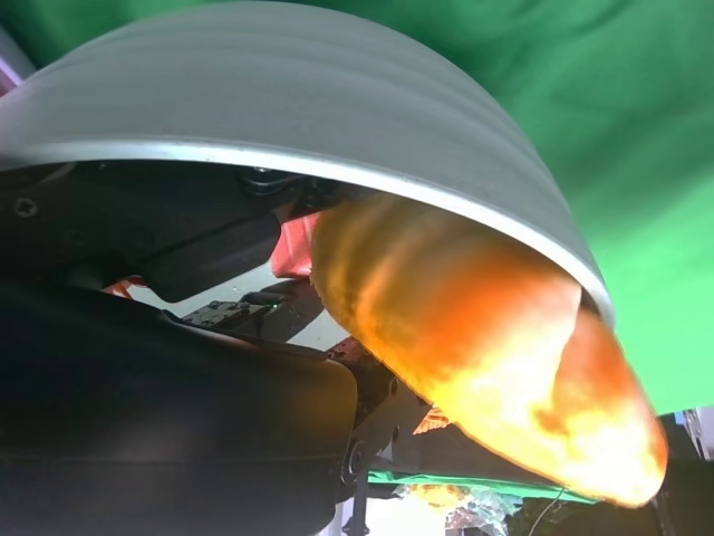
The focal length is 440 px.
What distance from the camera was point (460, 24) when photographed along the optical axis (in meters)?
0.14

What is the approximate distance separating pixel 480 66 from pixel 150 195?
0.408 feet

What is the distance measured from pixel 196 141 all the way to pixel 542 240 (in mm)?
54

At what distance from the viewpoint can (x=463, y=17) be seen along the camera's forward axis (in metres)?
0.14

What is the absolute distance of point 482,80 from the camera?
0.15m

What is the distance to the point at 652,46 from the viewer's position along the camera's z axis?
0.14m

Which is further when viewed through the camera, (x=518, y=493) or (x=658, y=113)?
(x=518, y=493)

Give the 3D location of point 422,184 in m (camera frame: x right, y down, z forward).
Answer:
(0.009, -0.012, 0.062)

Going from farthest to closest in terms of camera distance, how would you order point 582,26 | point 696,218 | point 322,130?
1. point 696,218
2. point 582,26
3. point 322,130

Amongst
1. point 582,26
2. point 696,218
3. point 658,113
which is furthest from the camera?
point 696,218

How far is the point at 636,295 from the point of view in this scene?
30.4 cm

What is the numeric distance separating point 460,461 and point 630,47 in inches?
34.31

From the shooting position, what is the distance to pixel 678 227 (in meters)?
0.23

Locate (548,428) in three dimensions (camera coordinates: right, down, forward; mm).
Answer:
(36, 32, 84)

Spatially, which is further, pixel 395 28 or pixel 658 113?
pixel 658 113

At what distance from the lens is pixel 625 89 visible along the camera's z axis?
0.507 ft

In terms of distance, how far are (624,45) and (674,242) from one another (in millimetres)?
147

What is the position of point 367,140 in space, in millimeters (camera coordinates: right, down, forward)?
(1, -19, 64)

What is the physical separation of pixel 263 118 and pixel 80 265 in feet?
0.12

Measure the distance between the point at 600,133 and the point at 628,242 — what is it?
0.10m

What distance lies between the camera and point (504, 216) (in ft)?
0.22

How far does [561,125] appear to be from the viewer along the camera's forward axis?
0.17 metres
